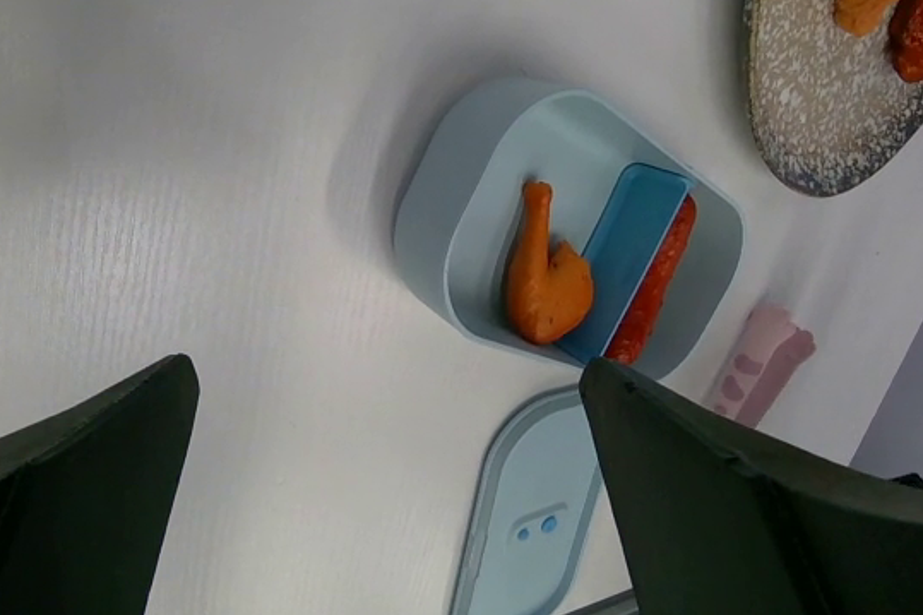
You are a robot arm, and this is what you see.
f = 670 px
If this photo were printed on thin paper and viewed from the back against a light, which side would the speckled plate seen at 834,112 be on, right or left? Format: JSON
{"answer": "left"}
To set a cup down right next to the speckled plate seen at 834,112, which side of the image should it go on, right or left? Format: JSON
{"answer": "right"}
